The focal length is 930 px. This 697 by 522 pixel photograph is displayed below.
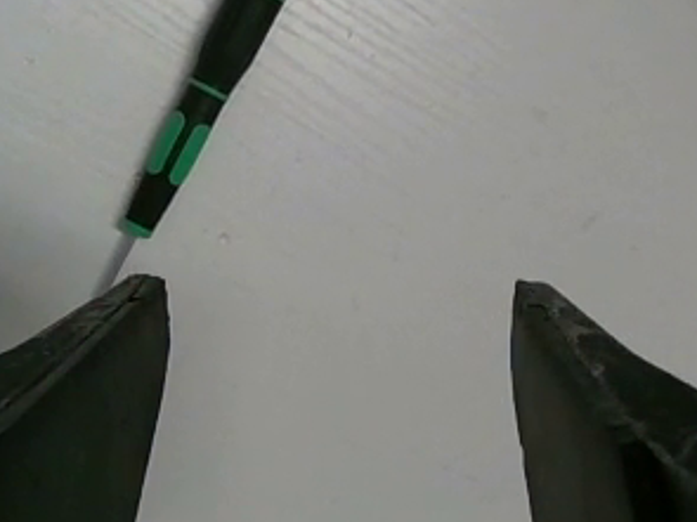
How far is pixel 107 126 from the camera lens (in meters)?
0.282

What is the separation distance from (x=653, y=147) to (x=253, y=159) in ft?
0.531

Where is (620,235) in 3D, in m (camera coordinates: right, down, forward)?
(0.108, -0.010, 0.365)

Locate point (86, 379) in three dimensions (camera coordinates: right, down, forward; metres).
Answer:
(-0.030, 0.014, 0.110)

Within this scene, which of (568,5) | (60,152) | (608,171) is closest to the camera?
(60,152)

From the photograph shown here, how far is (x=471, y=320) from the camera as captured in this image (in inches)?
13.74

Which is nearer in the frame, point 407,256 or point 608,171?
point 407,256

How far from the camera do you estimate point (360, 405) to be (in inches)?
13.39

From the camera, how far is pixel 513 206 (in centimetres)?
34.3

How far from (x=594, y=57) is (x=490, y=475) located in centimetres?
16.7

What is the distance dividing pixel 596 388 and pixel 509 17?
24.8 cm

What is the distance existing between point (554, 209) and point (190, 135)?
5.69 inches

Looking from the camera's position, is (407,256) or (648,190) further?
(648,190)

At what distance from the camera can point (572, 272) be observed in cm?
36.1

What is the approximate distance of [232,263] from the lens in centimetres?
30.9

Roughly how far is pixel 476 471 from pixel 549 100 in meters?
0.146

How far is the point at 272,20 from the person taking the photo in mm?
280

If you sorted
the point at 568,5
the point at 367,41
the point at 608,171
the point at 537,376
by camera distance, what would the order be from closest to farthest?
the point at 537,376 < the point at 367,41 < the point at 568,5 < the point at 608,171

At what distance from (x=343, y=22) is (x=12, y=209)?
0.119m

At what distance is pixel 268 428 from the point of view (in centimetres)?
32.9

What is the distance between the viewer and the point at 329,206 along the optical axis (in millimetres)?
316

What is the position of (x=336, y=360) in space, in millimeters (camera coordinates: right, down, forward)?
(-4, 35, 332)

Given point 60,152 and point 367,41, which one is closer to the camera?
point 60,152
